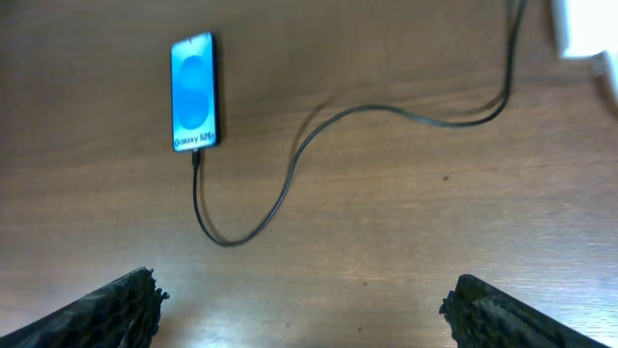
range to the phone located at 194,67 from gripper tips = 42.0 centimetres
